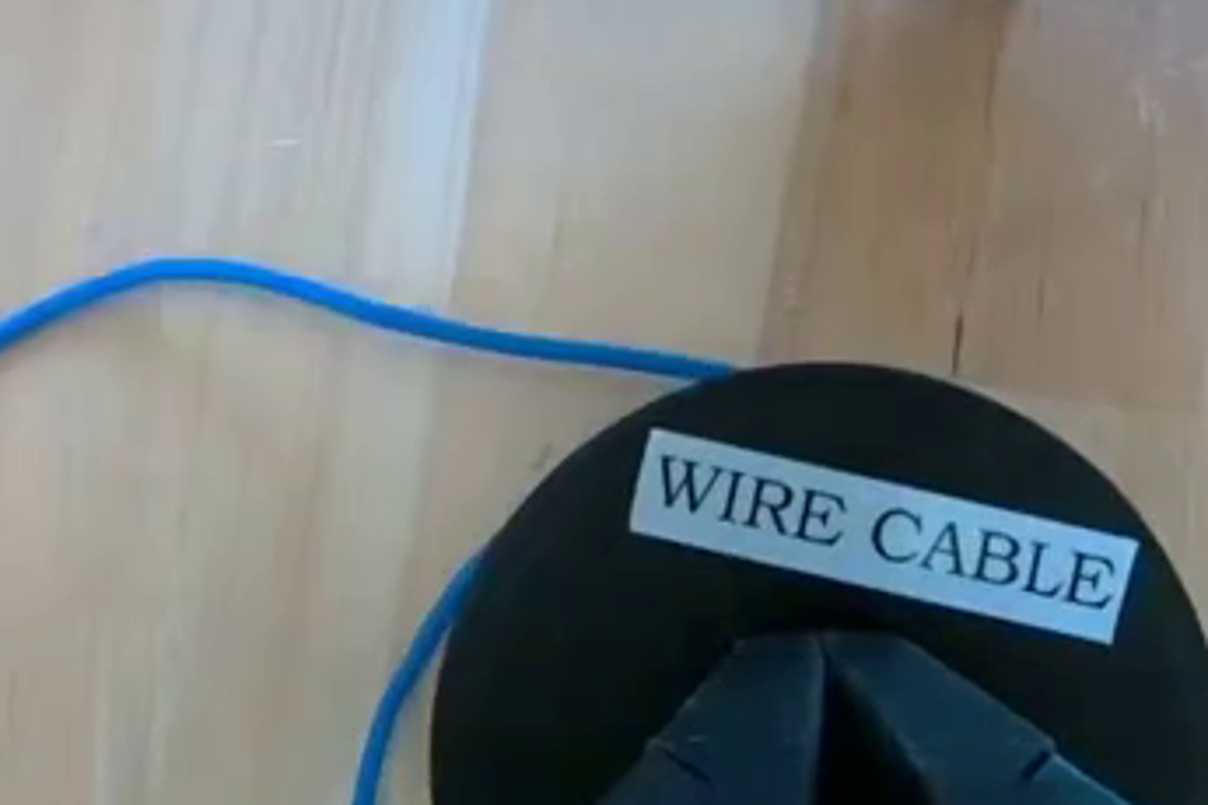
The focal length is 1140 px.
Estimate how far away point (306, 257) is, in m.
0.13
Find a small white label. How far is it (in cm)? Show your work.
Location: (842, 526)
Edge pixels: (638, 478), (1122, 592)
Size in pixels = √((1122 - 638)² + (592 - 478)²) = 497 px
Actual size ≈ 4.5 cm
Distance = focal length · actual size / size in pixels = 1140 · 4.5 / 497 = 10.3 cm
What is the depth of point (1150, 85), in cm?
12.8
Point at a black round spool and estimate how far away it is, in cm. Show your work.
Location: (607, 614)
Edge pixels: (457, 624), (1185, 596)
Size in pixels = √((1185 - 457)² + (624 - 596)²) = 729 px
Actual size ≈ 6.6 cm
Distance = focal length · actual size / size in pixels = 1140 · 6.6 / 729 = 10.3 cm
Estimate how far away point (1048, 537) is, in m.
0.10
